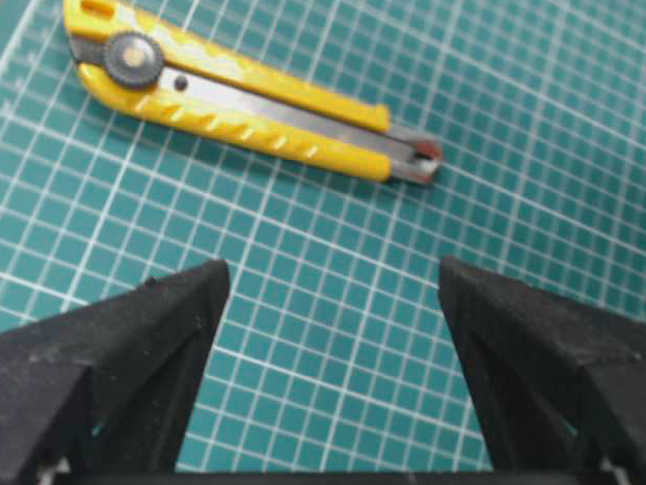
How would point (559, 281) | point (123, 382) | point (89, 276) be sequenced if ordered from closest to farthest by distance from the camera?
point (123, 382) < point (89, 276) < point (559, 281)

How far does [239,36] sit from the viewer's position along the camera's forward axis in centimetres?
24.8

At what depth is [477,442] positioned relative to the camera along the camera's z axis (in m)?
0.248

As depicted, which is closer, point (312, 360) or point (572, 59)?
point (312, 360)

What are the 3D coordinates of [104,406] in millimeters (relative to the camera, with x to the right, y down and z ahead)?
(-30, 22, 91)

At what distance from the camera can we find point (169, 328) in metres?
0.116

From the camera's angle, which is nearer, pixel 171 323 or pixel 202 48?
pixel 171 323

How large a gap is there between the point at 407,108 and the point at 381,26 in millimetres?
34

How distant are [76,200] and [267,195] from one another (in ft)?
0.210

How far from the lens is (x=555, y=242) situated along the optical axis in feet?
0.901

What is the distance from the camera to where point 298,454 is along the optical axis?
0.745ft

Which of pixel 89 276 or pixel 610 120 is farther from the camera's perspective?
pixel 610 120

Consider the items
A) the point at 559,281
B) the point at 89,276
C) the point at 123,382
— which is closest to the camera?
the point at 123,382

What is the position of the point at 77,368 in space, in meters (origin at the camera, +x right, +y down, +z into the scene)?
(-0.031, 0.016, 0.086)

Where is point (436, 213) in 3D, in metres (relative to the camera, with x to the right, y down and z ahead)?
(0.044, -0.011, 0.260)

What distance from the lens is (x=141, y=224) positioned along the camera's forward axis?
0.738ft

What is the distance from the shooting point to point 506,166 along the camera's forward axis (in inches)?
10.80

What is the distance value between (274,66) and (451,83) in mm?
73

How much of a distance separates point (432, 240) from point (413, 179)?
0.081 ft

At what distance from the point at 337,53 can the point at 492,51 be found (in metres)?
0.070

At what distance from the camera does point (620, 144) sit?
0.968ft

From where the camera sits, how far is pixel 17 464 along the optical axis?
2.57 inches

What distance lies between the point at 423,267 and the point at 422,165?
0.038 metres
